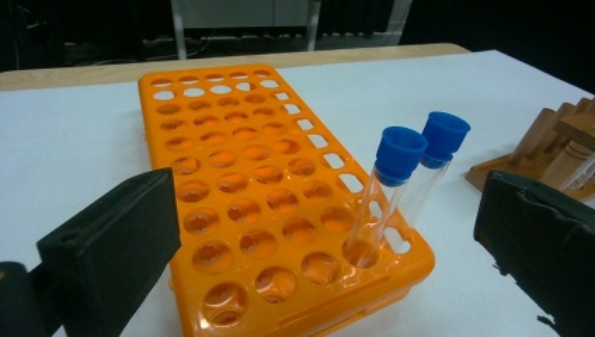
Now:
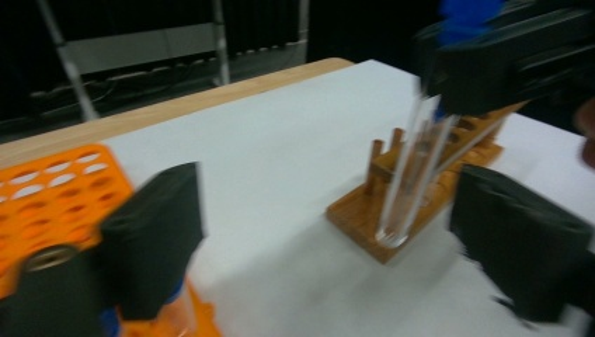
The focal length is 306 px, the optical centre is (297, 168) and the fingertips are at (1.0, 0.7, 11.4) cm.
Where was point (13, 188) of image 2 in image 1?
[208, 84]
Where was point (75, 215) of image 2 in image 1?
[266, 115]
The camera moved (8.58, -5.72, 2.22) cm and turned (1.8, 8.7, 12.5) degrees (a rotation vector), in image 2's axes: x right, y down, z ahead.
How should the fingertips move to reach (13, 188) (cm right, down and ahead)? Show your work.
In image 1: (208, 84)
Lens distortion: small
Corrected for the turn = (208, 84) rotated by (-1.8, -8.7, -12.5) degrees = (140, 117)
Shift in x = 140 - 13 = 127 px
Pixels from centre = 140 - 297 = -157 px
Depth = (focal length × move right - pixels from centre × move ahead) / shift = (306 × 8.58 - (-157) × 2.22) / 127 = (2625.48 - (-348.54)) / 127 = 2974.02 / 127 = 23.4 cm
Right of the camera ≈ -22.0 cm
Down from the camera ≈ 1.6 cm
From the fingertips = (right, down, depth) - fingertips = (-22.0, 1.6, 23.4) - (1.0, 0.7, 11.4) = (-23.0, 0.9, 12.0) cm
Is that point where the fingertips would close? no
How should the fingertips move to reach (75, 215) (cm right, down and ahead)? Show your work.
In image 1: (266, 115)
Lens distortion: small
Corrected for the turn = (266, 115) rotated by (-1.8, -8.7, -12.5) degrees = (208, 137)
Shift in x = 208 - 75 = 133 px
Pixels from centre = 208 - 297 = -89 px
Depth = (focal length × move right - pixels from centre × move ahead) / shift = (306 × 8.58 - (-89) × 2.22) / 133 = (2625.48 - (-197.58)) / 133 = 2823.06 / 133 = 21.2 cm
Right of the camera ≈ -15.6 cm
Down from the camera ≈ 3.3 cm
From the fingertips = (right, down, depth) - fingertips = (-15.6, 3.3, 21.2) - (1.0, 0.7, 11.4) = (-16.6, 2.6, 9.8) cm
Is that point where the fingertips would close? no
